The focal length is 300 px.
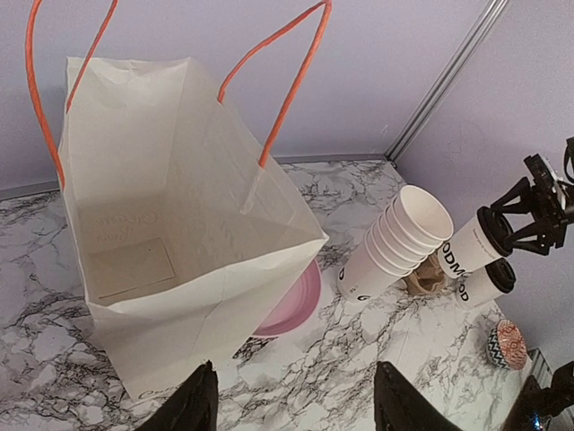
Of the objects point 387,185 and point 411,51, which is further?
point 387,185

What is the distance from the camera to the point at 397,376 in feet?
0.258

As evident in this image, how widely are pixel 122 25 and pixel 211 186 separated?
0.280m

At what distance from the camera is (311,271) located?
0.459 metres

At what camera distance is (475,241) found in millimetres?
401

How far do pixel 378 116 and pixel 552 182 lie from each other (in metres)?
0.489

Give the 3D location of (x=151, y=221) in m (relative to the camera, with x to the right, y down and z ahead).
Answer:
(-0.186, 0.000, 0.369)

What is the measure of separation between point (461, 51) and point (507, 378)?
80.5 centimetres

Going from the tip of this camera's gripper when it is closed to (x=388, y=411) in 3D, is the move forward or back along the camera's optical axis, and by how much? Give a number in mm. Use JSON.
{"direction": "back", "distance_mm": 18}

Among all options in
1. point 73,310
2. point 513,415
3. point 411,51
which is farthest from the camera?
point 411,51

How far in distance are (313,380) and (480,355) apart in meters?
0.385

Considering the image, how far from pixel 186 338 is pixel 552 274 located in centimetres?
81.0

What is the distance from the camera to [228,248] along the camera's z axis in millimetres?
233

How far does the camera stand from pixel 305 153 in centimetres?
70.5

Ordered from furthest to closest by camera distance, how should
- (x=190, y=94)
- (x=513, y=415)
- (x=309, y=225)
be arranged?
(x=513, y=415)
(x=190, y=94)
(x=309, y=225)

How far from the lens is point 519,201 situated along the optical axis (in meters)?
0.400

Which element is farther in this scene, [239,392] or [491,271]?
[491,271]

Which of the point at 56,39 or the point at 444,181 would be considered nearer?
the point at 56,39

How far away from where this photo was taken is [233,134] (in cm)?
19.8

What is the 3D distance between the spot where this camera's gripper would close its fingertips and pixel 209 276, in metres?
0.052

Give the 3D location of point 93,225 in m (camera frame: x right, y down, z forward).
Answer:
(-0.240, 0.005, 0.311)

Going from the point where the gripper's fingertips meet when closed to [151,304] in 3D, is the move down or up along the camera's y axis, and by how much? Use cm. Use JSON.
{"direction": "up", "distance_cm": 1.9}

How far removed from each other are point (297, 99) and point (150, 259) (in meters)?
0.395

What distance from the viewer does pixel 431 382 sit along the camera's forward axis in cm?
42.0

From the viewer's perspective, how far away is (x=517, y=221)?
610mm

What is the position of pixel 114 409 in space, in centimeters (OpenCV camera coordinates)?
(-19.6, 20.6, 25.0)

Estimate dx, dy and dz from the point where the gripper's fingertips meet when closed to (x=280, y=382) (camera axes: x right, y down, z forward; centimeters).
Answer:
(-1.7, 15.0, 25.3)
